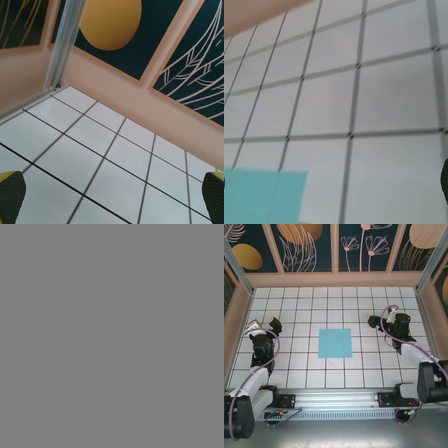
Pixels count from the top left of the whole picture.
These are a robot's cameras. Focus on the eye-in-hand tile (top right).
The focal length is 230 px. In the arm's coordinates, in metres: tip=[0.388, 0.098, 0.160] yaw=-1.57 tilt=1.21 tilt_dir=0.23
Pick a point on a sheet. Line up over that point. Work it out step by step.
Sheet: at (258, 198)
Spot straight below the gripper: (424, 222)
Offset right in the picture ~ -0.201 m
Offset up in the picture ~ 0.045 m
Picture right, in the arm's axes = (cos(yaw), sin(yaw)) = (cos(-1.57), sin(-1.57)) = (0.001, -1.000)
Picture up, in the arm's axes = (-sin(yaw), cos(yaw)) = (1.000, 0.001)
Move = offset right * picture right + offset up * picture up = -0.201 * (0.001, -1.000) + 0.045 * (1.000, 0.001) = (0.045, 0.201) m
New position = tip + move = (0.388, 0.098) + (0.045, 0.201) = (0.433, 0.299) m
Distance to move = sqrt(0.045**2 + 0.201**2) = 0.206 m
Already lined up (within 0.02 m)? 0.206 >= 0.02, so no
